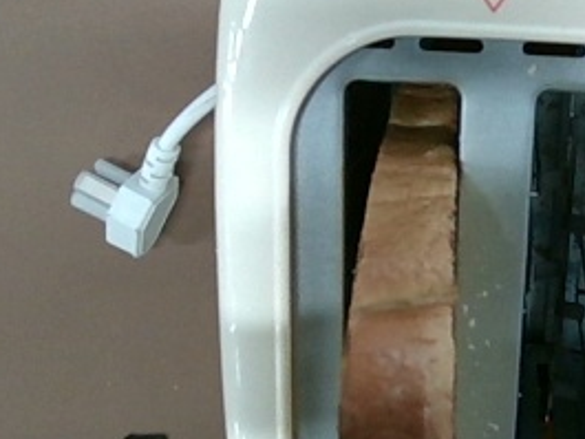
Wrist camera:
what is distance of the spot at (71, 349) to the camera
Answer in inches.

16.5 inches

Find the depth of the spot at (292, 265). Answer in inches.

7.9 inches

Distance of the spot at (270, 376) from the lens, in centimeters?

21.0 centimeters

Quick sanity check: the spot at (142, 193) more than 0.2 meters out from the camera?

yes

